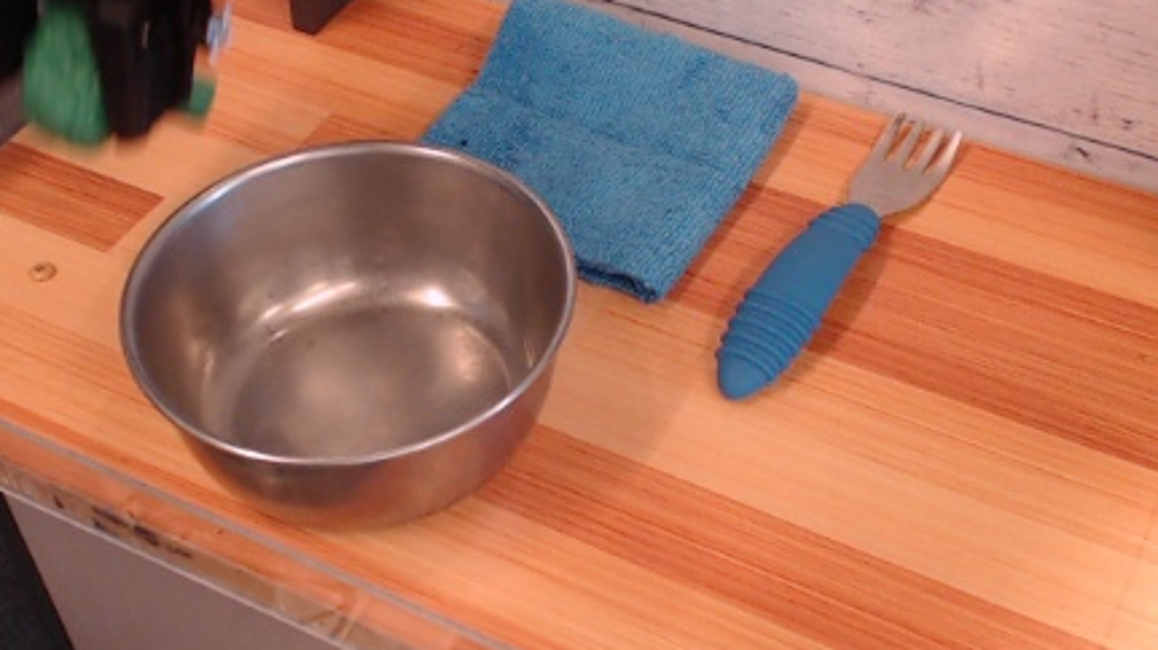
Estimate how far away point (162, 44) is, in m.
0.427
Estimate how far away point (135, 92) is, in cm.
43.0
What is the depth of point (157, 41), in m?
0.424
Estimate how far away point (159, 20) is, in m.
0.421
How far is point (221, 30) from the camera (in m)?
0.425
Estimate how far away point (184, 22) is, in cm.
41.8
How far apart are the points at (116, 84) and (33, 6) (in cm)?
5.7
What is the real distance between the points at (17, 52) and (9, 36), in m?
0.007
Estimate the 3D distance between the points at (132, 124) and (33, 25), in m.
0.057
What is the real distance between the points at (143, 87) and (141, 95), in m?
0.003
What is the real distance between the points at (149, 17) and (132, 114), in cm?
3.2
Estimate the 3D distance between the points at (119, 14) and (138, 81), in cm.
2.0
